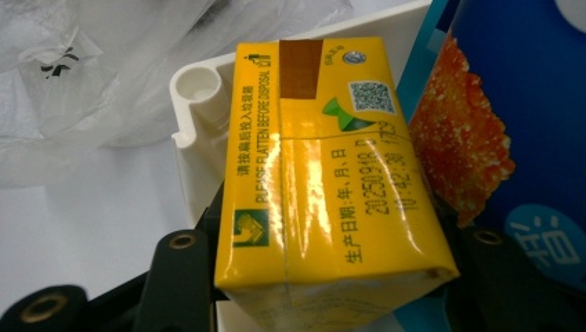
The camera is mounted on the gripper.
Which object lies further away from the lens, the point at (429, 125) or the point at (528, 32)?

the point at (429, 125)

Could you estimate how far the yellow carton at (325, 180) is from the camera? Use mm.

71 millimeters

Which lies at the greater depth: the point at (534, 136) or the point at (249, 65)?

the point at (249, 65)

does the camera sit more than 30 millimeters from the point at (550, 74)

yes

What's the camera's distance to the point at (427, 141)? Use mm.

100 millimeters

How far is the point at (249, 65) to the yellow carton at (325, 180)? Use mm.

44 millimeters

